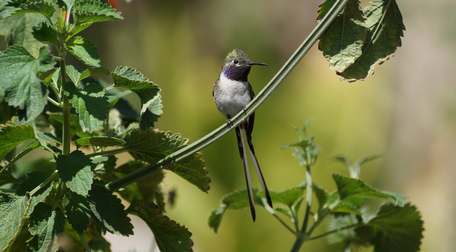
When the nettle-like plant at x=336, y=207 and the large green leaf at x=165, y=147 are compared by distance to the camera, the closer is the large green leaf.
